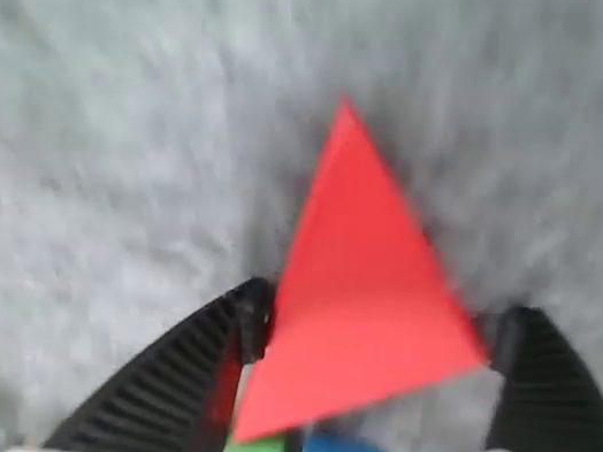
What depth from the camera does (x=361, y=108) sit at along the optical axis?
0.09 metres

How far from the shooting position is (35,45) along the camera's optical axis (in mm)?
91

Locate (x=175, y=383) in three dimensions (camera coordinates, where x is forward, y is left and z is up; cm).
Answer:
(9.3, 2.2, -2.8)

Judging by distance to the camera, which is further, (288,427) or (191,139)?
(288,427)

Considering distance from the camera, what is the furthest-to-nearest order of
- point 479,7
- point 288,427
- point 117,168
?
1. point 288,427
2. point 117,168
3. point 479,7

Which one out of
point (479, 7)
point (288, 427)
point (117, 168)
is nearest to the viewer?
point (479, 7)

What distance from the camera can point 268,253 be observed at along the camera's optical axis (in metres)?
0.11

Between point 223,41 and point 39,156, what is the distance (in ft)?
0.15

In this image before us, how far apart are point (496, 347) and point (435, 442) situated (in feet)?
0.14

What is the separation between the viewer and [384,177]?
100mm

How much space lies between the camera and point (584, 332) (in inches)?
4.57

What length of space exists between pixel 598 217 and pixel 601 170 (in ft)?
0.03

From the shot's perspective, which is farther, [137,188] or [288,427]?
[288,427]

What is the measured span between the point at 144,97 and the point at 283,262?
0.04 m

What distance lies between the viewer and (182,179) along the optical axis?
103mm

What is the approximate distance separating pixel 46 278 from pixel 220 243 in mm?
43

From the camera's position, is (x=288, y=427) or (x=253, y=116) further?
(x=288, y=427)

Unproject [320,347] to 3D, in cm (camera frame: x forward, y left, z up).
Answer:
(11.9, -0.4, -2.8)

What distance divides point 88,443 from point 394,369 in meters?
0.07

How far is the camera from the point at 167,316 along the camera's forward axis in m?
0.12

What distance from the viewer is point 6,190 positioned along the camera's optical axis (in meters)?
0.11

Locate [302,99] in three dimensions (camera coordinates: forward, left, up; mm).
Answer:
(93, 0, 23)

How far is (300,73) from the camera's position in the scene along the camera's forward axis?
0.09m
